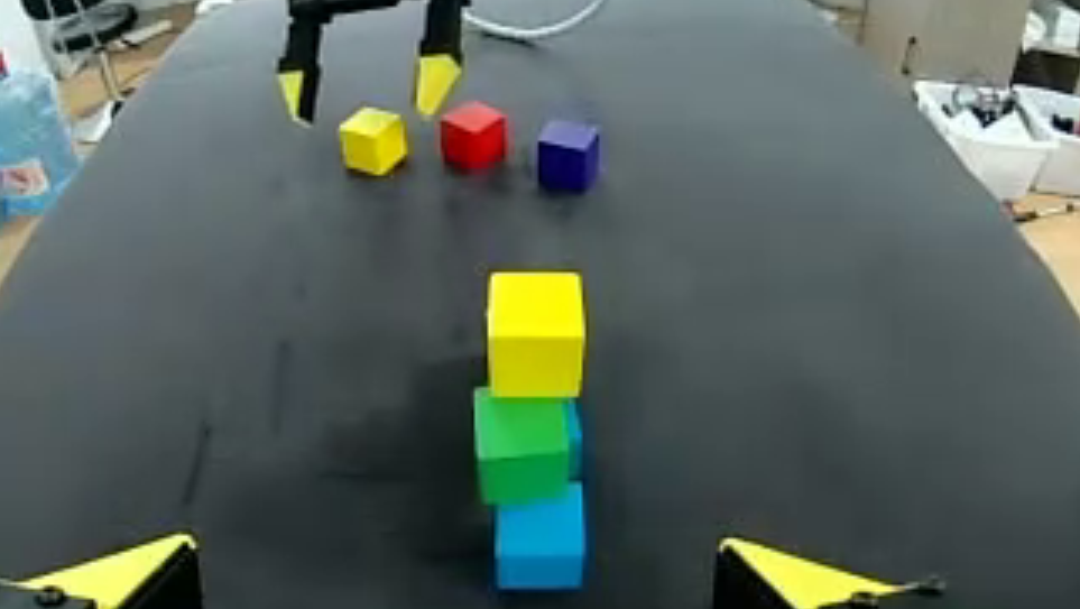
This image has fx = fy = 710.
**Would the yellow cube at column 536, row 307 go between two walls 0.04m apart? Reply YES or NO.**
YES.

